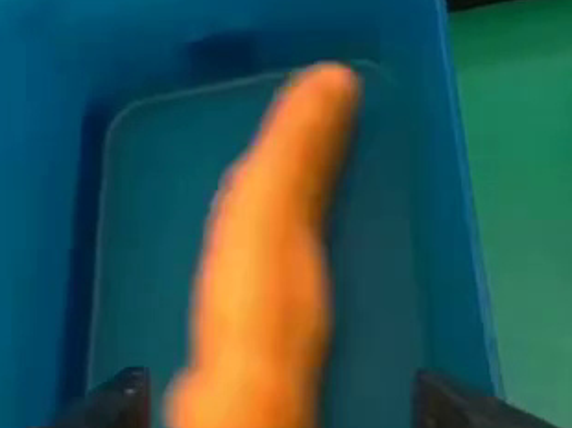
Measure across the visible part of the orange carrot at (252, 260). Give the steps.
True size ≈ 3.6 cm
Edge pixels: (202, 254), (327, 269)
Size in the image = √((327 − 202)² + (269 − 254)²) = 126 px
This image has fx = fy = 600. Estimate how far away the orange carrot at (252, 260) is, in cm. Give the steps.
Depth = focal length × true size ÷ size in the image = 600 × 3.6 ÷ 126 = 17.1 cm
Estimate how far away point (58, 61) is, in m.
0.203
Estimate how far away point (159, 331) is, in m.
0.200
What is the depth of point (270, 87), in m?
0.216
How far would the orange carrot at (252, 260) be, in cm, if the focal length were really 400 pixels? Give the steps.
Depth = focal length × true size ÷ size in the image = 400 × 3.6 ÷ 126 = 11.4 cm
